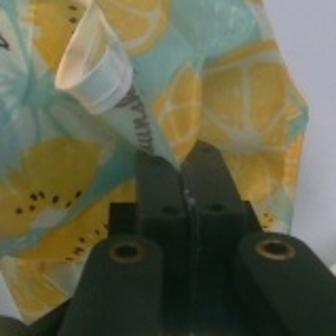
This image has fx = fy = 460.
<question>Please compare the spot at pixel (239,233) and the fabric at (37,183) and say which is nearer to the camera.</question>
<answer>the spot at pixel (239,233)</answer>
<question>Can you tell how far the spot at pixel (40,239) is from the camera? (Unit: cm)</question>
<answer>about 11.7 centimeters</answer>
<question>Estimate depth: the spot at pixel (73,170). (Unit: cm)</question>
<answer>about 11.1 centimeters</answer>
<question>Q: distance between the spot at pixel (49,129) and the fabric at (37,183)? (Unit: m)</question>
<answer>about 0.014 meters</answer>
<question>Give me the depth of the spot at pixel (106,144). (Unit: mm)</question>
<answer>about 112 millimeters</answer>
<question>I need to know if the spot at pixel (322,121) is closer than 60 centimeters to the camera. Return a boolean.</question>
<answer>true</answer>
